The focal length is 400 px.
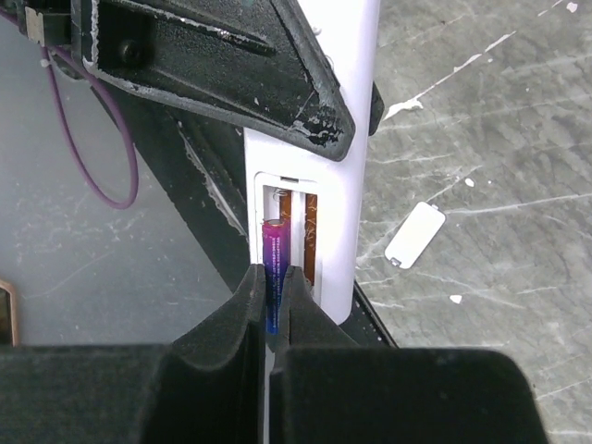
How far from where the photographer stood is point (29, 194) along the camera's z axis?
19.45 inches

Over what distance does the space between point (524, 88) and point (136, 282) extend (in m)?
0.438

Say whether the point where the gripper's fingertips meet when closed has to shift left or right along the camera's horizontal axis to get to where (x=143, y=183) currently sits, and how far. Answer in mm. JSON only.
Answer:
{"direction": "left", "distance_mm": 159}

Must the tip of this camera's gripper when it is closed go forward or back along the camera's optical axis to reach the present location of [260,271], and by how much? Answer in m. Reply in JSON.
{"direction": "back", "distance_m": 0.019}

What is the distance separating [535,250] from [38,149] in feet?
1.758

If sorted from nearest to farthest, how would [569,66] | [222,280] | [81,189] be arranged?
[569,66], [222,280], [81,189]

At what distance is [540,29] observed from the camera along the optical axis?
297 mm

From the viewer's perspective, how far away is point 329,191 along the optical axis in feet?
0.443

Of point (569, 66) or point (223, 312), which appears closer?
point (223, 312)

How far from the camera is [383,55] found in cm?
33.4

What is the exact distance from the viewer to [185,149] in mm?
406

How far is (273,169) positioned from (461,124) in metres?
0.246

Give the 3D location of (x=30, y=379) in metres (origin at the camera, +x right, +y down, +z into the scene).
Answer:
(-0.021, 0.013, 0.032)

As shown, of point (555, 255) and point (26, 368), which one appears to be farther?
point (555, 255)

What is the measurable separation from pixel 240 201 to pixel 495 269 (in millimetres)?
244

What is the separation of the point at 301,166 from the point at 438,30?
25.3cm

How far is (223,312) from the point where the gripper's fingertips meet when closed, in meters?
0.055

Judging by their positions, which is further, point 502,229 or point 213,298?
point 213,298

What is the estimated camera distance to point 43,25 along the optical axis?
4.33 inches

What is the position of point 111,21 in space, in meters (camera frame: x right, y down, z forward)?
(-0.053, -0.057, 0.113)

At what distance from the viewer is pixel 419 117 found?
0.338 metres

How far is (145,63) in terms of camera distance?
0.413 feet

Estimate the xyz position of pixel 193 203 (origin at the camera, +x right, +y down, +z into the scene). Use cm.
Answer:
(-10.7, -1.9, 41.9)

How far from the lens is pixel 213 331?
0.083m

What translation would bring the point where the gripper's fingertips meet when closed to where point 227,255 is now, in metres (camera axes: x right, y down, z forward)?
(-0.066, 0.018, 0.273)

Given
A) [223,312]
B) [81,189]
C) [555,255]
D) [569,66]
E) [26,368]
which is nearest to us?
[26,368]

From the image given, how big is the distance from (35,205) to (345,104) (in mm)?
508
